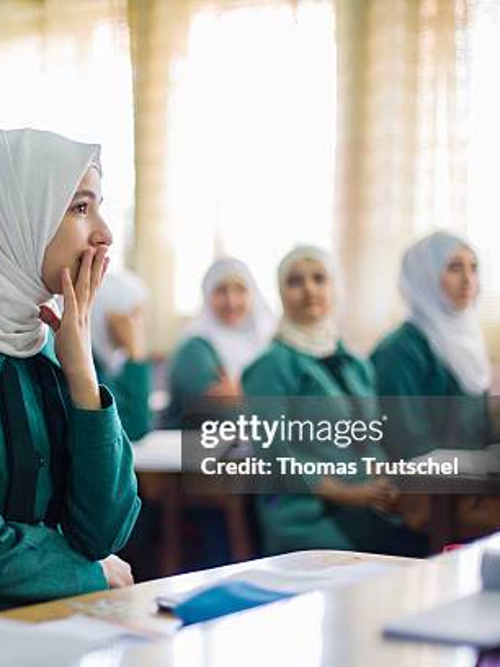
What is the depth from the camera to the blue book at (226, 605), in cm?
133.8
